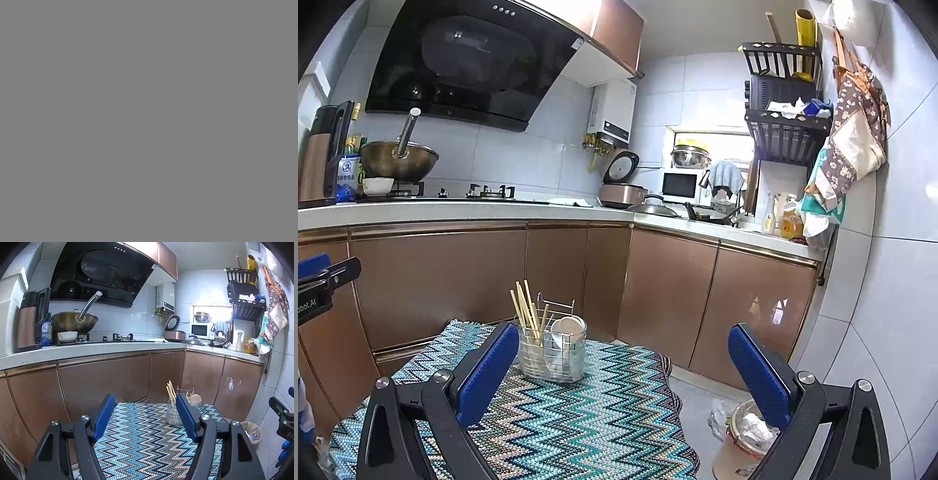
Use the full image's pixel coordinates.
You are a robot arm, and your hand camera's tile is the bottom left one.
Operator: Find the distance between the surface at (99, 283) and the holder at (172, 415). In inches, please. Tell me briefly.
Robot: approx 41.4 in
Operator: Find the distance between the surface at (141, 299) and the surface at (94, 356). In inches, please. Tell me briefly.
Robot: approx 47.1 in
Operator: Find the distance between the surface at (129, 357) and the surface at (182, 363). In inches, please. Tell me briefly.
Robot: approx 30.0 in
